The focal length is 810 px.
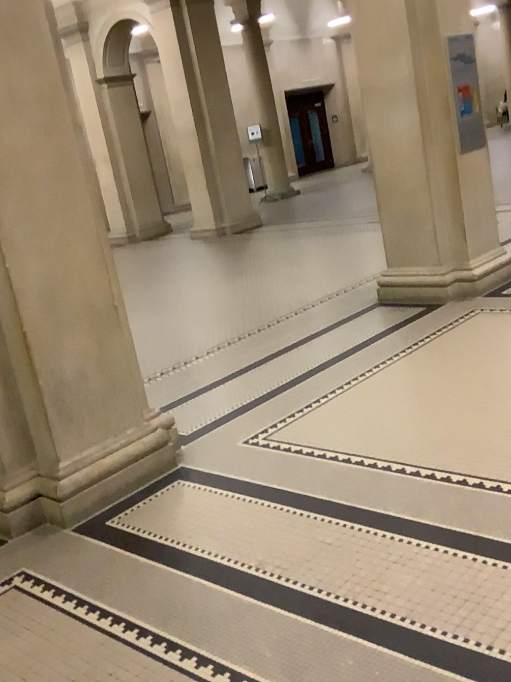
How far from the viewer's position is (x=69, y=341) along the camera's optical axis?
13.2 ft

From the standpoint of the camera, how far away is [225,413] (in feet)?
15.9

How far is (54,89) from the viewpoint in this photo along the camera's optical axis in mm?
3893

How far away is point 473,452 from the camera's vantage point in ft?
12.6

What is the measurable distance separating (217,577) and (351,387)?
2015 mm

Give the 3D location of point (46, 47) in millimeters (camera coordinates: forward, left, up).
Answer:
(3840, 1003, 1405)

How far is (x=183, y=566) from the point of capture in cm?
332

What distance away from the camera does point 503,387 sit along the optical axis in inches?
176

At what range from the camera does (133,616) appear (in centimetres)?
304

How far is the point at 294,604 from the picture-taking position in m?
2.91

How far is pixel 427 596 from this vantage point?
2795 millimetres

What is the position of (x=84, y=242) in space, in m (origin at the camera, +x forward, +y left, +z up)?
(4.11, 0.87, 0.50)

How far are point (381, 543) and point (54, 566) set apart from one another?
1418mm

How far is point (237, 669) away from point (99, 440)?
5.88 ft

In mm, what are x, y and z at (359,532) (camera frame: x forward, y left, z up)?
(3320, -422, -779)
